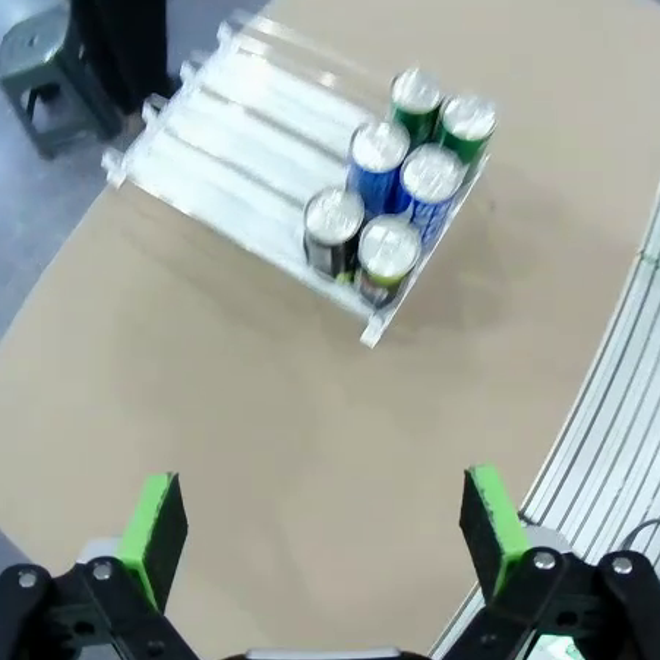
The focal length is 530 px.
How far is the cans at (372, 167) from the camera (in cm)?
44.8
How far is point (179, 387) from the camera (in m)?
0.540
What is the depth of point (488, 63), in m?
0.627
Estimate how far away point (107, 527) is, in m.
0.504
